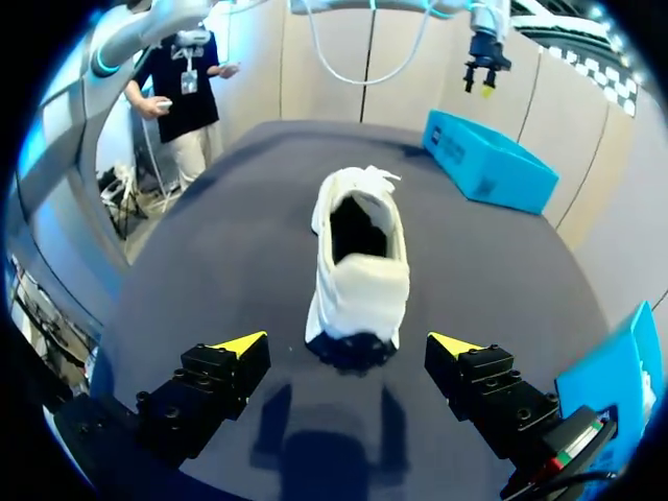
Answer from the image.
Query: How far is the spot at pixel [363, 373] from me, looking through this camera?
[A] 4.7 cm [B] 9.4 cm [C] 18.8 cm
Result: C
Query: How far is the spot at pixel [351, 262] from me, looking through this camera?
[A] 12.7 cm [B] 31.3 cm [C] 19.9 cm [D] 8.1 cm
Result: A
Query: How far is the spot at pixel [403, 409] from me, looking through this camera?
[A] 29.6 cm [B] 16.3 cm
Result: B
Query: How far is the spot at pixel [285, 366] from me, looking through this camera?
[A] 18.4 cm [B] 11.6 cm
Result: A
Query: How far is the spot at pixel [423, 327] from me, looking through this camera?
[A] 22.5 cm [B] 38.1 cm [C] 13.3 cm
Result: A
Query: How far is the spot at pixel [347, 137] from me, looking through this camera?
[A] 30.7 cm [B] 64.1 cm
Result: B
